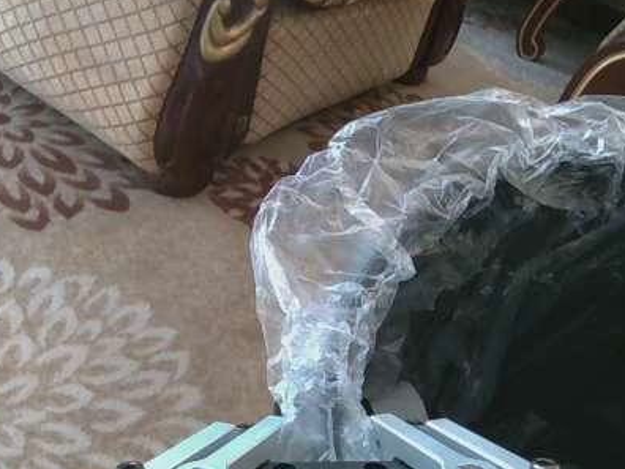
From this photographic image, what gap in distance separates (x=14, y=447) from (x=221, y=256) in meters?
0.37

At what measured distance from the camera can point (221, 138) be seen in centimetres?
91.9

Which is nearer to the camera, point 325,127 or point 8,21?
point 8,21

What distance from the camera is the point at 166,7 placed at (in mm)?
763

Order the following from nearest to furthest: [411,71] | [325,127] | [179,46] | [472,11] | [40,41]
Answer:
[179,46]
[40,41]
[325,127]
[411,71]
[472,11]

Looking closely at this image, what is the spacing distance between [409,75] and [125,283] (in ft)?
3.13

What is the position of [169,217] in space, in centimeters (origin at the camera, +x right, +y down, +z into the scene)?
(-20.6, -2.4, 88.8)

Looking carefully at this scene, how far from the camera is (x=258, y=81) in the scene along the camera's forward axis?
36.88 inches

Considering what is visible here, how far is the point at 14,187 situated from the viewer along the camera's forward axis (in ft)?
2.79

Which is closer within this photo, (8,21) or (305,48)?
(8,21)

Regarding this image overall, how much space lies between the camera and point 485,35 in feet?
6.62

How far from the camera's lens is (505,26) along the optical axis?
2.18 metres

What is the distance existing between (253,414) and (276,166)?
0.52 meters

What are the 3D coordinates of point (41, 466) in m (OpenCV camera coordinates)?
(-0.250, 0.214, 0.551)

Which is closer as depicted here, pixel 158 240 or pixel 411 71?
pixel 158 240

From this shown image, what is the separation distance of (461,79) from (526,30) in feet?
1.39

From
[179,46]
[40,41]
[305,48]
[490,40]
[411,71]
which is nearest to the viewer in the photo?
[179,46]

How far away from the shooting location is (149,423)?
0.62m

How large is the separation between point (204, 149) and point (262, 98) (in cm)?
15.0

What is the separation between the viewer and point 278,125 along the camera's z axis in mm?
1080

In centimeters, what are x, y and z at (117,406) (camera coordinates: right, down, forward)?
(-20.1, 17.7, 62.4)

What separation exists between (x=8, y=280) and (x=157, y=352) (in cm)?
20.2

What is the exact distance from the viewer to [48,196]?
2.800 feet
